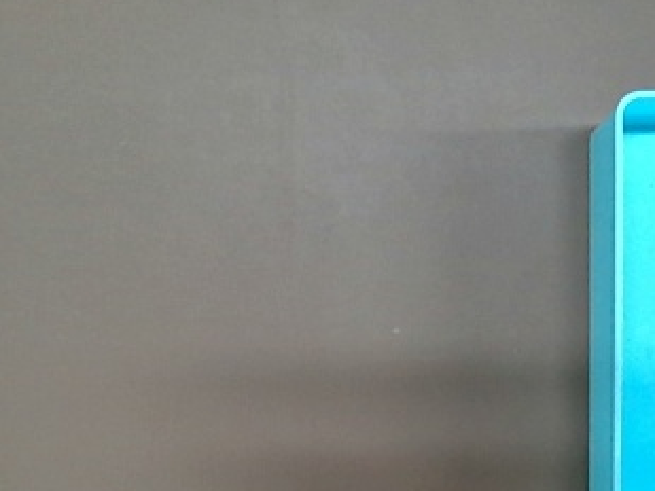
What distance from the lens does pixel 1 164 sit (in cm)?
61.4

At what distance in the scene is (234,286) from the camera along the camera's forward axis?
23.77 inches

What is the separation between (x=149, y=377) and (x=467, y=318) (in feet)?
0.783

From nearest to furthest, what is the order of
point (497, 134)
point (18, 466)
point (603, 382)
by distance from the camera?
1. point (603, 382)
2. point (497, 134)
3. point (18, 466)

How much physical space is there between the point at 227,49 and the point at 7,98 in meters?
0.163

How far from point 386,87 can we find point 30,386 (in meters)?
0.343

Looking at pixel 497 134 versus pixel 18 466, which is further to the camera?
pixel 18 466

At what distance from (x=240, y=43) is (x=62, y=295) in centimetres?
22.4

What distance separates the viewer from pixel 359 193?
0.594 meters

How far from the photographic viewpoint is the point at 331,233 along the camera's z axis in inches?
23.50

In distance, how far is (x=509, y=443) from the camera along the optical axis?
592mm

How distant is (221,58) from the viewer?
598 mm

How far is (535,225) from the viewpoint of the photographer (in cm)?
58.5

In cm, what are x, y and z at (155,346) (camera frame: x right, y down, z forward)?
(-12.6, 7.5, 61.0)

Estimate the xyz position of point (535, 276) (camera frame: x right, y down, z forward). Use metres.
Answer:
(0.151, 0.023, 0.586)

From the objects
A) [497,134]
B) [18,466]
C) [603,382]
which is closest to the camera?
[603,382]

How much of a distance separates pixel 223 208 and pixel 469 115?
0.188m

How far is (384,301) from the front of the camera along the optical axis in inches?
23.44

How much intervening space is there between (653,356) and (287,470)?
283 mm

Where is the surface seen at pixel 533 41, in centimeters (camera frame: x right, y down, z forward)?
(14.5, -14.3, 58.1)

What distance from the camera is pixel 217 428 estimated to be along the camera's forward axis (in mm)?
609

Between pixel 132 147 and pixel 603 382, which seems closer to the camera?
pixel 603 382
